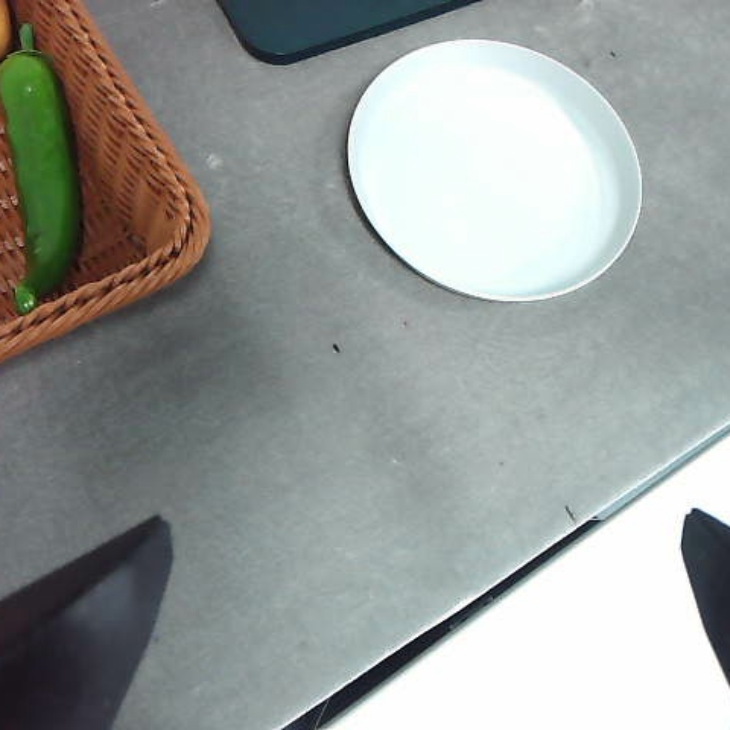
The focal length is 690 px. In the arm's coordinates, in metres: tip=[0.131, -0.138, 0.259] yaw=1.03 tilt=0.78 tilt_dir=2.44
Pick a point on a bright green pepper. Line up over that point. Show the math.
Bright green pepper: pixel (41, 175)
Going straight down, the gripper lands at: (356, 618)
Offset right in the image ≈ -0.170 m
Offset up in the image ≈ 0.207 m
Image right, in the arm's axes = (cos(yaw), sin(yaw)) = (cos(1.03), sin(1.03)) = (0.515, 0.857)
Image up, in the arm's axes = (-sin(yaw), cos(yaw)) = (-0.857, 0.515)
Move = offset right × image right + offset up × image up = -0.170 × (0.515, 0.857) + 0.207 × (-0.857, 0.515) = (-0.265, -0.039) m
Goal = tip + move = (0.131, -0.138) + (-0.265, -0.039) = (-0.134, -0.177) m
Length of the move = √((-0.265)² + (-0.039)²) = 0.268 m
Lined up already (within 0.02 m)? 0.268 ≥ 0.02, so no
